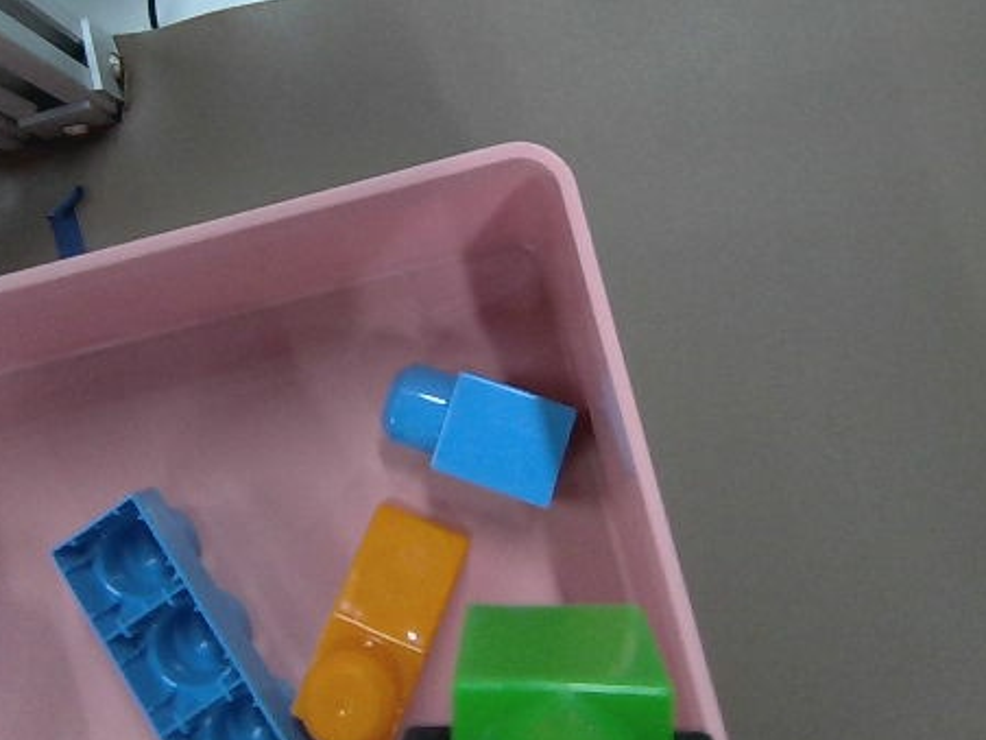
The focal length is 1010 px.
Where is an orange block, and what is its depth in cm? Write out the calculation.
Pixel: (382, 623)
Edge pixels: (333, 615), (426, 652)
Span in the image = sqrt((426 - 333)^2 + (652 - 615)^2) = 100 px
True span ≈ 3.0 cm
Distance from the camera = focal length * true span / span in the image = 1010 * 3.0 / 100 = 30.3 cm
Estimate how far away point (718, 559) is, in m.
0.331
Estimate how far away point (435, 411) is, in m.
0.315
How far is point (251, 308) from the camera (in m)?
0.350
